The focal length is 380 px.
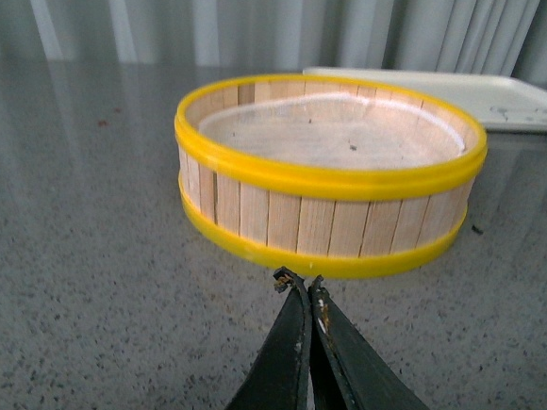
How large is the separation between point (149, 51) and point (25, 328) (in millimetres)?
653

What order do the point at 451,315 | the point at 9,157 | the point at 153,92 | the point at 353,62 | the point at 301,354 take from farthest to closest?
the point at 353,62, the point at 153,92, the point at 9,157, the point at 451,315, the point at 301,354

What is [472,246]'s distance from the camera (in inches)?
9.81

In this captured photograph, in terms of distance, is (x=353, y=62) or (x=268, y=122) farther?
(x=353, y=62)

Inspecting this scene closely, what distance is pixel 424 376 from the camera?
16.1 cm

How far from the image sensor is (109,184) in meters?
0.297

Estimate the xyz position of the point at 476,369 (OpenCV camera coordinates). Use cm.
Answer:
(9.0, 7.3, 16.5)

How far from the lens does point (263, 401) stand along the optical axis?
0.060m

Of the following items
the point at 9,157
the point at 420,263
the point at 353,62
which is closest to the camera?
the point at 420,263

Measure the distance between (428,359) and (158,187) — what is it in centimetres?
22.2

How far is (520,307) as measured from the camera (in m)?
0.201

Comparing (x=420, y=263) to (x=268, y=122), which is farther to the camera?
(x=268, y=122)

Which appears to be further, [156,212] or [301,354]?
[156,212]

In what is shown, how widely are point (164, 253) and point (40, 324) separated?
7.5cm

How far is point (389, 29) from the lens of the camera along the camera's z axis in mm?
717

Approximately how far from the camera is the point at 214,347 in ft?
0.552

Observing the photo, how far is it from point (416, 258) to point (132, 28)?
0.662 meters

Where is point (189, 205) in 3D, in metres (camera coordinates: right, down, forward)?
(-0.056, 0.001, 0.248)

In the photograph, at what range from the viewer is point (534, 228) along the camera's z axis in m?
0.273

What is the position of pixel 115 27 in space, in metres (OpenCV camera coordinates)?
(-0.286, -0.320, 0.682)

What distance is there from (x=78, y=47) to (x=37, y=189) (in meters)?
0.540

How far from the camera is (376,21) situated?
0.685m

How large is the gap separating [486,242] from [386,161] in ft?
0.296
